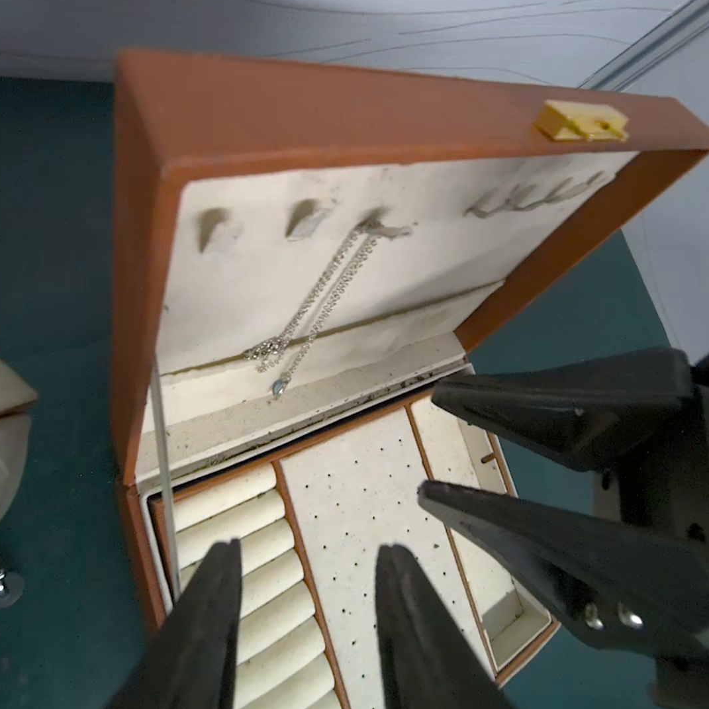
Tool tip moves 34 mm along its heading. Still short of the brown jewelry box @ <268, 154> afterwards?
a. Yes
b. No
b. No
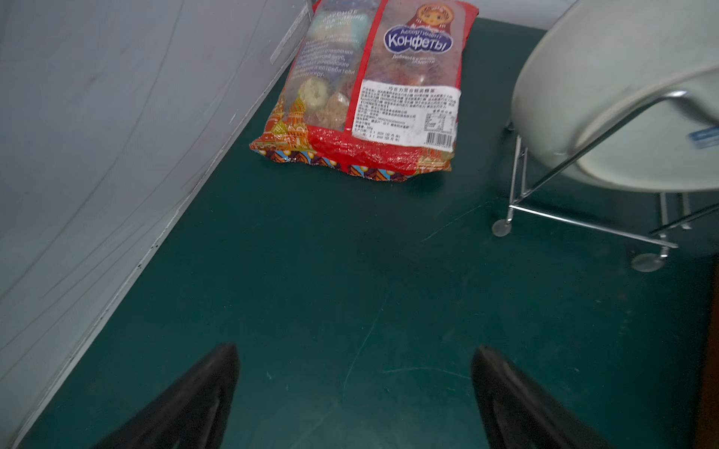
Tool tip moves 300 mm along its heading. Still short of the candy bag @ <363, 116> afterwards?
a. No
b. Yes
a. No
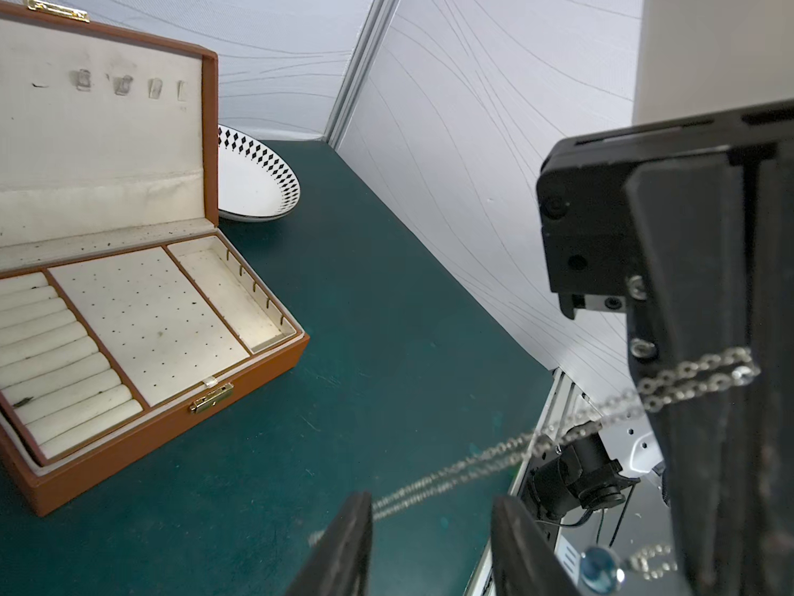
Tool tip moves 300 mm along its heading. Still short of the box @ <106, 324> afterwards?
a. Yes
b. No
b. No
